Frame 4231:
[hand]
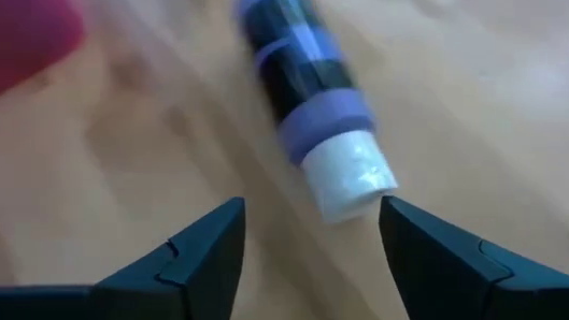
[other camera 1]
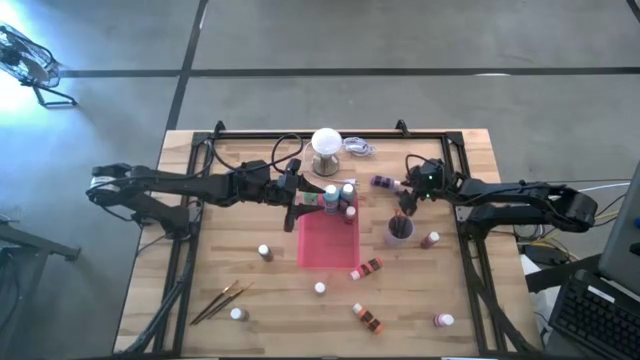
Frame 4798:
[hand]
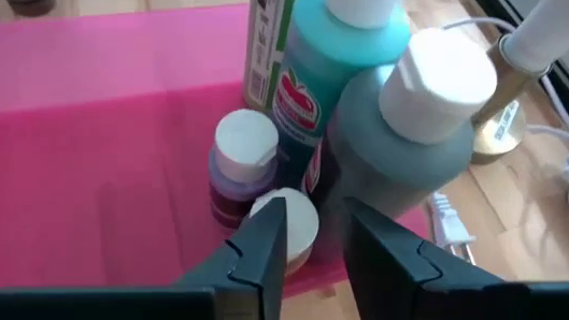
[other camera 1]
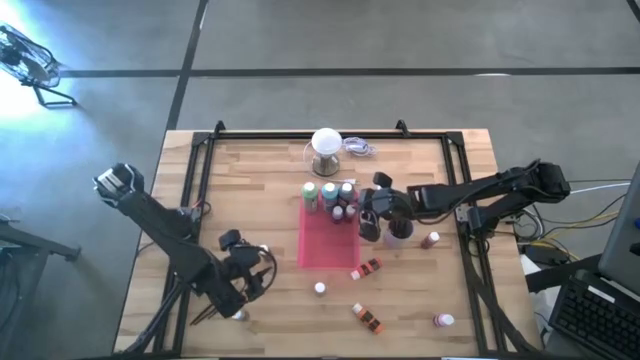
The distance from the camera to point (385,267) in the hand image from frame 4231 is 12 centimetres.
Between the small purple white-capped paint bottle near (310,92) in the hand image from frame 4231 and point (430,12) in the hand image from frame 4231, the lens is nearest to the small purple white-capped paint bottle near (310,92) in the hand image from frame 4231.
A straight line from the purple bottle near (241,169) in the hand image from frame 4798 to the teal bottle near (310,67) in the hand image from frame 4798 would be 5 centimetres long.
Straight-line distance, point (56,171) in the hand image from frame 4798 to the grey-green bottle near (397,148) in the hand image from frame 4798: 22 centimetres.
